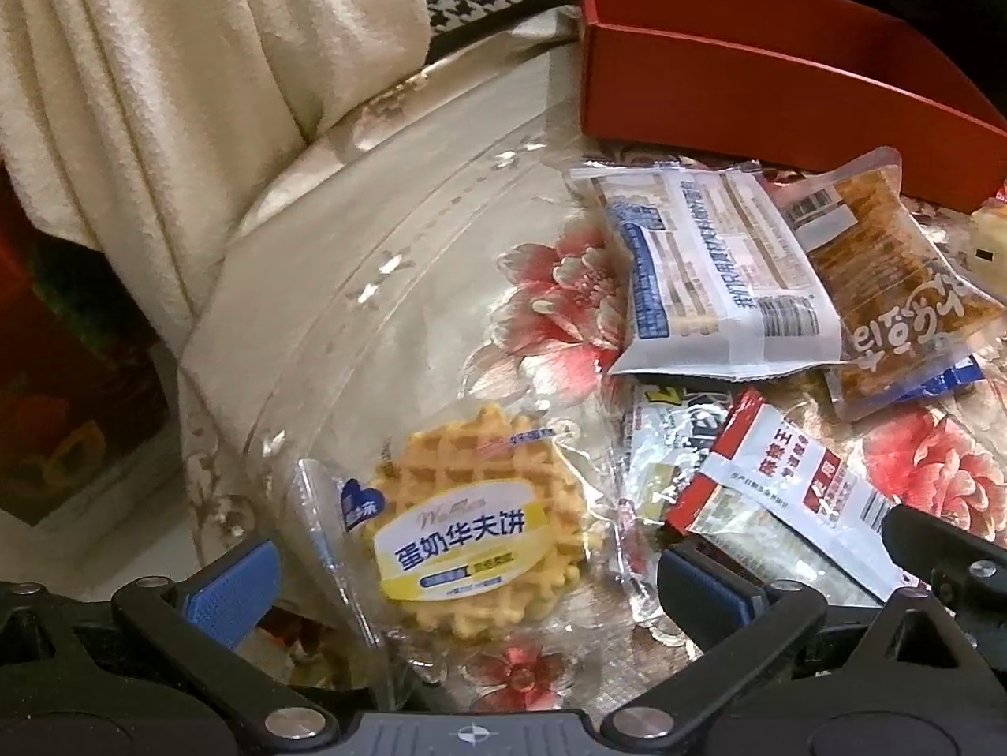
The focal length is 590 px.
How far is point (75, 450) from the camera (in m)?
0.357
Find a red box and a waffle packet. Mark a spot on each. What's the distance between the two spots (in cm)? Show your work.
Red box: pixel (774, 93), depth ≈ 24.5 cm
Waffle packet: pixel (475, 535), depth ≈ 18.4 cm
Difference across the image ≈ 25.8 cm
Depth difference = 24.5 - 18.4 = 6.1 cm
Total distance = √(difference across the image² + depth difference²) = √(25.8² + 6.1²) = 26.5 cm
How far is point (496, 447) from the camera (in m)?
0.196
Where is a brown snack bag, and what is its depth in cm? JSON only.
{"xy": [893, 282], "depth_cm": 19.0}
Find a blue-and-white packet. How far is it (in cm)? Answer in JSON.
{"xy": [711, 275], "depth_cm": 21.5}
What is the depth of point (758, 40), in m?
0.361
